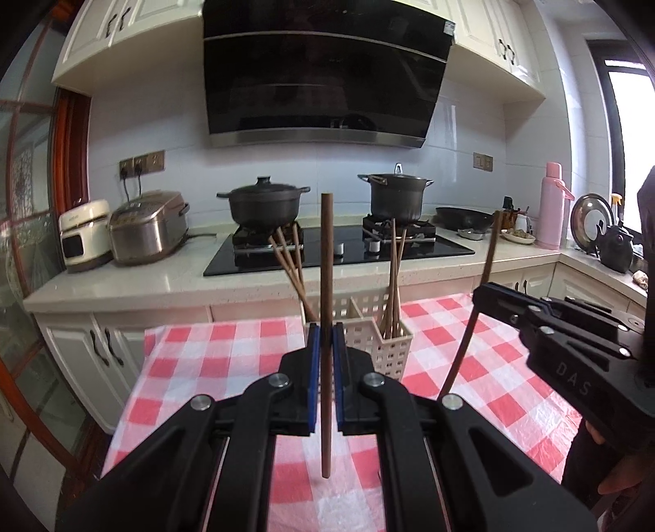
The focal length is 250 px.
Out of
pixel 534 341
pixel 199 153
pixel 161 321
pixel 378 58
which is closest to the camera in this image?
pixel 534 341

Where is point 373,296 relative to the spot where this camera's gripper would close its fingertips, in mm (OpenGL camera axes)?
(72, -7, -249)

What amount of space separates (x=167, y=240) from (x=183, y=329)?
1.153ft

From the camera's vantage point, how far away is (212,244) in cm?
83.9

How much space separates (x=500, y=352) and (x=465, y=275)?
0.279 metres

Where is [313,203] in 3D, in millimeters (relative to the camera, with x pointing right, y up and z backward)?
(-58, 292, -1089)

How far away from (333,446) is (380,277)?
39.0 centimetres

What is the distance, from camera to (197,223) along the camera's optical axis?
100.3 cm

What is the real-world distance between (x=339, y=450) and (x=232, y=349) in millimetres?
296

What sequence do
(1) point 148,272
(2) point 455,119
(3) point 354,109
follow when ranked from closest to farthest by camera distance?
(1) point 148,272
(3) point 354,109
(2) point 455,119

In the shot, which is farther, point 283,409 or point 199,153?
point 199,153

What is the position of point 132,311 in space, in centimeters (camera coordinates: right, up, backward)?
(-48.4, -10.5, -48.8)

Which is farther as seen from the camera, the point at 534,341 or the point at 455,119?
the point at 455,119

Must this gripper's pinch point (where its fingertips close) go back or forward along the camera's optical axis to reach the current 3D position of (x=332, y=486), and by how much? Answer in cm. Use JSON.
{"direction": "forward", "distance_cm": 8.1}

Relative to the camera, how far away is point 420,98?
0.808 meters

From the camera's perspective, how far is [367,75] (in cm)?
72.0

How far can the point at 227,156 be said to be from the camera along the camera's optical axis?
0.935 metres

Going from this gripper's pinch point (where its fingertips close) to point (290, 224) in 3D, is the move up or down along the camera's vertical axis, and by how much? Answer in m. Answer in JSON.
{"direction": "up", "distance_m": 0.175}

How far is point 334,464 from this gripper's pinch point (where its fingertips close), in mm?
232

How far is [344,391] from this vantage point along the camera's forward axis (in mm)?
74

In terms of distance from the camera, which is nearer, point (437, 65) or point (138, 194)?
point (437, 65)

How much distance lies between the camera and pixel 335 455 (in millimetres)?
255

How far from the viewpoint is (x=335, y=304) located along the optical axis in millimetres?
373

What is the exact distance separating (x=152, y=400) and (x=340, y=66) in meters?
1.064

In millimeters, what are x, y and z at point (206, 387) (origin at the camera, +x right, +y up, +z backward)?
(-201, -198, -358)

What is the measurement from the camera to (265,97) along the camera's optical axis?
0.731 m

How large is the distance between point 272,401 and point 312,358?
26mm
